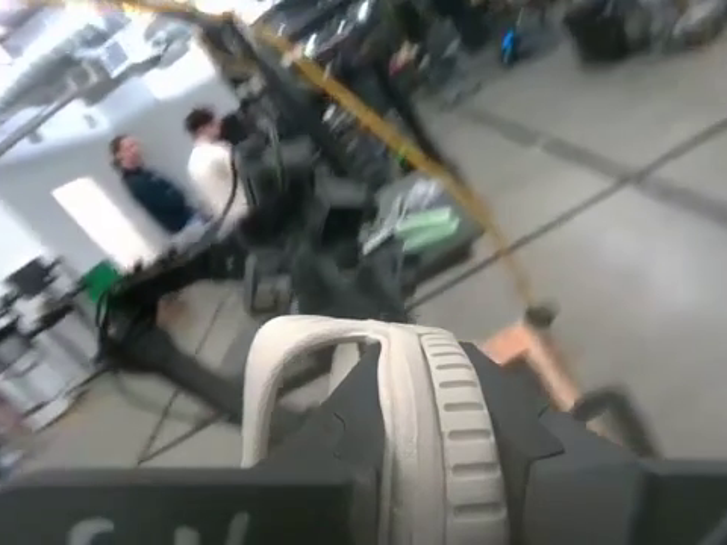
* **the spot at column 53, row 447 range from camera:** 4.51 meters
* **farthest of the spot at column 56, row 41 and the spot at column 630, row 501:** the spot at column 56, row 41
* **measured depth of the spot at column 17, row 143:** 4.50 meters
